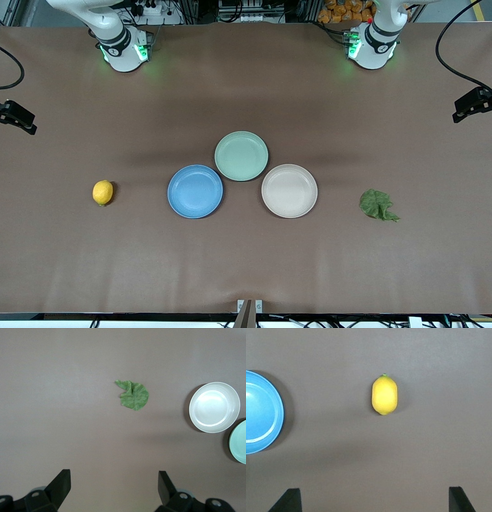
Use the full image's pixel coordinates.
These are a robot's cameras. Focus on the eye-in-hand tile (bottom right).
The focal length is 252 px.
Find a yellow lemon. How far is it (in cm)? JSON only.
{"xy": [385, 395], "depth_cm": 55.1}
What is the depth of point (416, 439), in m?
0.617
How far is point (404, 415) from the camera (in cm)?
61.1
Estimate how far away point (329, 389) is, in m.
0.601
